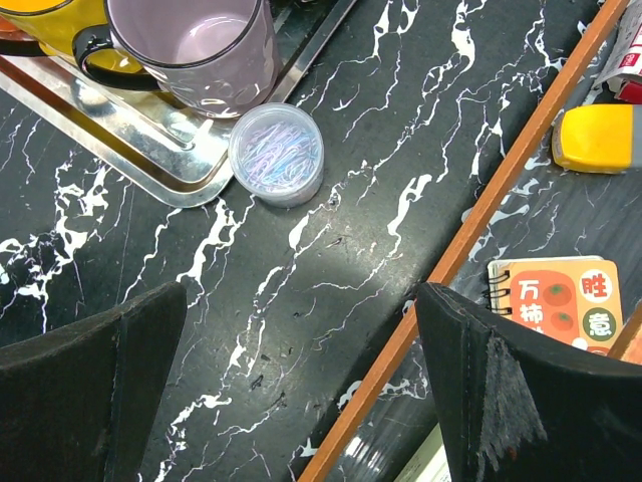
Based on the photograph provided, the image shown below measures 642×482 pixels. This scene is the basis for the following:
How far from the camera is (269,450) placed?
11.26 inches

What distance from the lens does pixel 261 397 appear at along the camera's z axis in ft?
0.946

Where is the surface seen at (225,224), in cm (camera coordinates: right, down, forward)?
(-7.3, -1.5, 29.7)

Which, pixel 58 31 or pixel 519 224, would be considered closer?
pixel 58 31

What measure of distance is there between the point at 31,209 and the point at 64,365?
11.56 inches

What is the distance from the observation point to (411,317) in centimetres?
25.8

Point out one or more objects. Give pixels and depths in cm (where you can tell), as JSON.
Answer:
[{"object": "rectangular steel tray", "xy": [120, 141], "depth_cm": 30.2}, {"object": "tiny clear lidded jar", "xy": [276, 153]}]

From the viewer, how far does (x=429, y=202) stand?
29.0cm

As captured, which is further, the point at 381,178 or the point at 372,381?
the point at 381,178

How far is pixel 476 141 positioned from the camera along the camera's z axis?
29.0 centimetres

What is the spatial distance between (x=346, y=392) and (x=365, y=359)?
0.089 feet

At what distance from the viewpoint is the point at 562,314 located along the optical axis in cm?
26.1

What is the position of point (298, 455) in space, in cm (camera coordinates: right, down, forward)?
(-1.7, 15.3, 28.5)

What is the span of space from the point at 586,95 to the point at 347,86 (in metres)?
0.175

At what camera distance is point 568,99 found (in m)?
0.286

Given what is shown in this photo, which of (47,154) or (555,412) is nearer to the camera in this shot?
(555,412)

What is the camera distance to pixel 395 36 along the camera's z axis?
0.298 m

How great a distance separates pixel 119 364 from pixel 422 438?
245 mm
